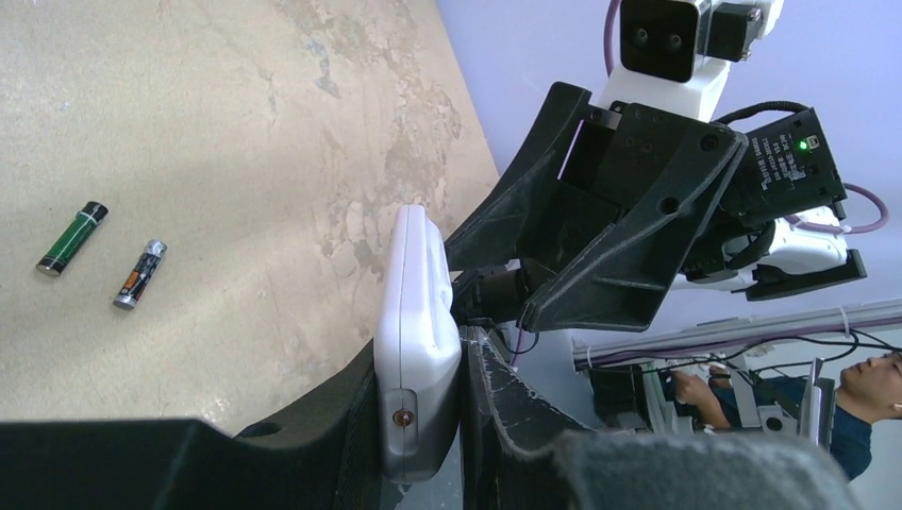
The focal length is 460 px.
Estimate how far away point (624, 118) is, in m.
0.235
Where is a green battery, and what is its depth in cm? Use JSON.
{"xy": [88, 217], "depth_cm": 23.7}
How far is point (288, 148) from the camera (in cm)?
38.3
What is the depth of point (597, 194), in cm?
24.6
